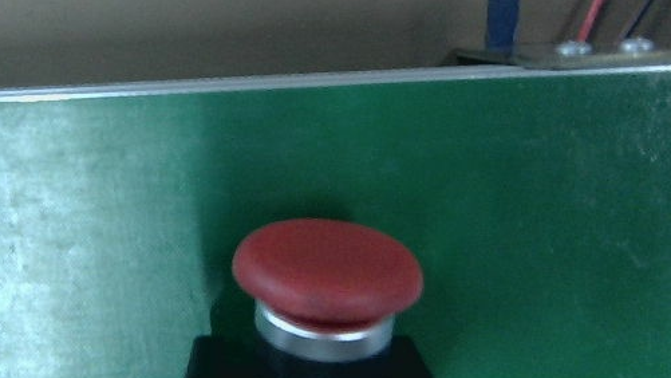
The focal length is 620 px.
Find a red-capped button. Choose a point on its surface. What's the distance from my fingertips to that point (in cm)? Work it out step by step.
Where the fingertips would meet: at (301, 373), depth ~ 16.0 cm
Red-capped button: at (328, 275), depth ~ 12.9 cm
Forward = object depth - fingertip depth = 12.9 - 16.0 = -3.1 cm
Right of the fingertips ~ 0.3 cm
Down from the fingertips ~ -3.1 cm
Distance = sqrt(forward**2 + right**2 + down**2) = sqrt((-3.1)**2 + 0.3**2 + (-3.1)**2) = 4.4 cm
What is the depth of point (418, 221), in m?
0.152
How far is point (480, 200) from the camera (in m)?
0.150
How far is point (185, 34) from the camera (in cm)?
21.2
